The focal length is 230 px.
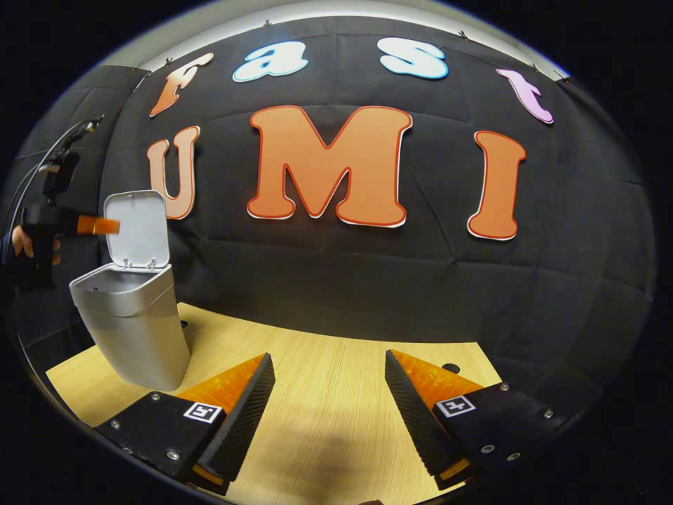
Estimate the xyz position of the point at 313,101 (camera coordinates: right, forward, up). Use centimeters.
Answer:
(-4.6, 41.5, 41.1)

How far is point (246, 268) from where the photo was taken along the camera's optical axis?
58.6cm

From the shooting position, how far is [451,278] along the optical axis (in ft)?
1.738

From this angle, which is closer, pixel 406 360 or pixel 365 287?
pixel 406 360

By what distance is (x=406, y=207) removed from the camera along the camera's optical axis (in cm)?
48.1

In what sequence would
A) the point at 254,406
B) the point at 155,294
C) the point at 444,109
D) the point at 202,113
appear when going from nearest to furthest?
the point at 254,406
the point at 155,294
the point at 444,109
the point at 202,113

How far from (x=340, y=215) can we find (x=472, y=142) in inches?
15.70

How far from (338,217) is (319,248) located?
9.8cm

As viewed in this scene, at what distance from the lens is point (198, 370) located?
40.7 cm

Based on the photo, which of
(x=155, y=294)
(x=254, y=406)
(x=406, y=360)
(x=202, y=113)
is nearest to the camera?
(x=254, y=406)

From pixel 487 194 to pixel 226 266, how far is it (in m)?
0.740

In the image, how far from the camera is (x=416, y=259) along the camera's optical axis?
0.524m

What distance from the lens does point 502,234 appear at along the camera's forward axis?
465mm

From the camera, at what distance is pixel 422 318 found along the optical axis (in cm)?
58.6

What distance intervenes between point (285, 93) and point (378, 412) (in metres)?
0.881

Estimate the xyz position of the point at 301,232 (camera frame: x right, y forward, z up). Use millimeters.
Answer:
(-83, 531, 55)

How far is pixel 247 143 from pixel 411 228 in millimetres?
463

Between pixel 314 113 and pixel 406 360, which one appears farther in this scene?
pixel 314 113

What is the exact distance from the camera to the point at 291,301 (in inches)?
24.11

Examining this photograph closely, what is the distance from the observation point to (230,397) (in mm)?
79

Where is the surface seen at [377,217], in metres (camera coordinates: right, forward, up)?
(0.094, 0.495, 0.091)

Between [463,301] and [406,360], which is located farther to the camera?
[463,301]

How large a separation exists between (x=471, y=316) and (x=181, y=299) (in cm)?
101.5
